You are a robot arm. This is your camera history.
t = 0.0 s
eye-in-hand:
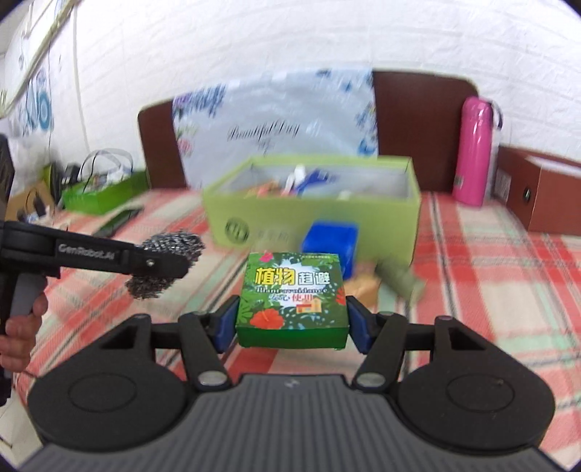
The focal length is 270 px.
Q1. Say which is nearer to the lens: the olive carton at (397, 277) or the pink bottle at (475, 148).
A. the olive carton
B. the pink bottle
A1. A

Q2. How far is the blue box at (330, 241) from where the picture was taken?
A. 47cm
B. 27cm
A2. B

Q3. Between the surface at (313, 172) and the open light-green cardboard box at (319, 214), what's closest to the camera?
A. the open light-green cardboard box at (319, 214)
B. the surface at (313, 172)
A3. A

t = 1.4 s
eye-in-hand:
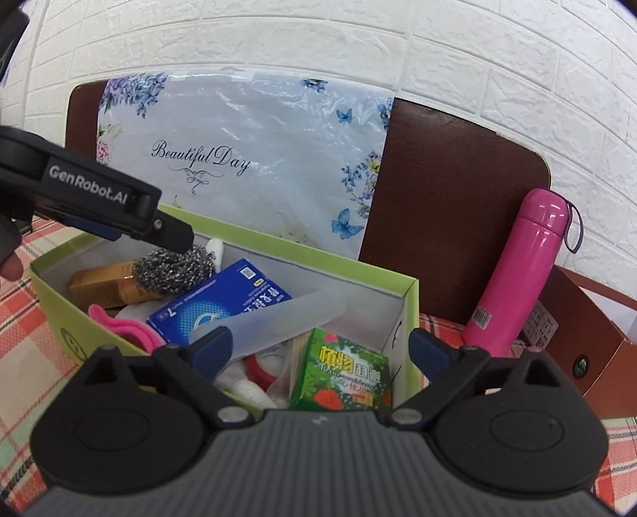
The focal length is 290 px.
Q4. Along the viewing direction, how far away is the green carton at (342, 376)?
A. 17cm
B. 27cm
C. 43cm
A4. A

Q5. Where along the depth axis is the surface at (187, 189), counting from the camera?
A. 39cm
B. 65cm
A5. A

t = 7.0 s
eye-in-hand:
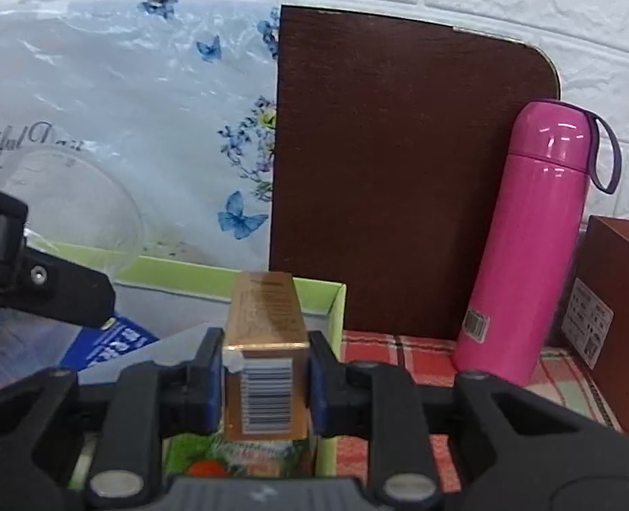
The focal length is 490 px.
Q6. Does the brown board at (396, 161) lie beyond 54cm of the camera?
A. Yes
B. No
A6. B

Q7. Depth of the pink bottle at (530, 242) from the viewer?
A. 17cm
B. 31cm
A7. B

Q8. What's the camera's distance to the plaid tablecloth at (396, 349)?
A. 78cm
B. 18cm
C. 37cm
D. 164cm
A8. C

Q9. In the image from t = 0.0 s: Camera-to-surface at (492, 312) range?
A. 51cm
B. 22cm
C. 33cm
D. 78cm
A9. B

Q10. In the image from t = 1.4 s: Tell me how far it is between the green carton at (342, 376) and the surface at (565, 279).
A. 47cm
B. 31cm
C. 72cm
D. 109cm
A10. B

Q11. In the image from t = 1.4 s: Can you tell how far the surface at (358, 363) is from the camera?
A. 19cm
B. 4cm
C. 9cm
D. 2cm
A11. A

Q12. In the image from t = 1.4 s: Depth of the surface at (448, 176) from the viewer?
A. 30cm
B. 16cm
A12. A

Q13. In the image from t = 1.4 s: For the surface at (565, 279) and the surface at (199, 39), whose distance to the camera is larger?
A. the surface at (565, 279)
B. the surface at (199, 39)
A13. B

